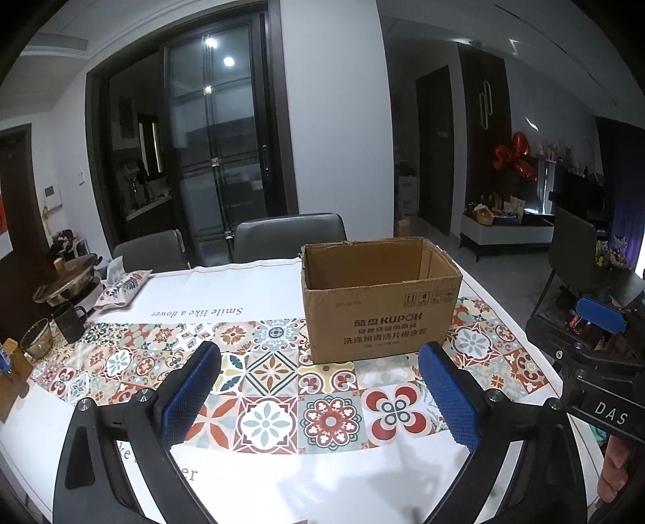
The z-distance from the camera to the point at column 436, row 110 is 2.3 m.
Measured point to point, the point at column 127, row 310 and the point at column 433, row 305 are 0.8 m apart.
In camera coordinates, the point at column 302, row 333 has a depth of 0.5 m.
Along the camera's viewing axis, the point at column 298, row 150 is 1.3 m out.
